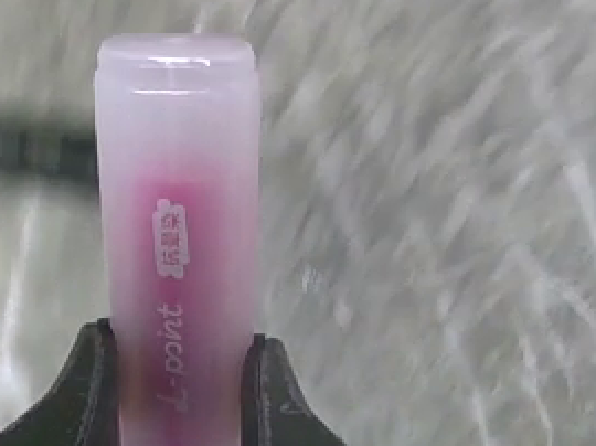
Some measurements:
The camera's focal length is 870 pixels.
Where along the depth axis is the spot at pixel column 464, row 325, counting from the camera? 37.7 cm
Where along the depth axis is the spot at pixel column 424, row 336, counting from the camera? 37.2 cm
Where along the depth axis is the spot at pixel column 80, row 73, counting from the camera? 34.2 cm
Where along the depth axis is the spot at pixel column 495, row 352, counting from the camera? 37.9 cm
Where along the depth axis is the spot at pixel column 36, row 164, counting from the camera? 32.2 cm
Where along the depth axis is the spot at pixel column 411, row 243, counting from the camera? 37.2 cm
